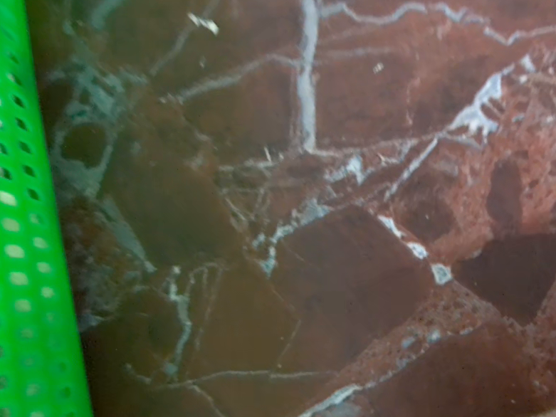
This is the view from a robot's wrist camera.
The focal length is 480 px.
Could you figure out which of pixel x=92, y=166 and pixel x=386, y=42 is farther away? Use a full sentence.
Answer:
Seen from the camera, of pixel x=92, y=166 and pixel x=386, y=42 the further one is pixel x=92, y=166.
Depth reading at pixel x=146, y=114? Roughly is fine. Use a full sentence.
Answer:
In this image, the depth of pixel x=146, y=114 is roughly 0.18 metres.
Is it pixel x=285, y=401 or pixel x=99, y=105 that's closer to the camera? Use a full sentence.
Answer:
In the comparison between pixel x=285, y=401 and pixel x=99, y=105, the closer to the camera is pixel x=285, y=401.
Check which of pixel x=286, y=226 and pixel x=494, y=413 is farther from the camera. Use a full sentence.
Answer:
From the camera's viewpoint, the farther of pixel x=286, y=226 and pixel x=494, y=413 is pixel x=286, y=226.
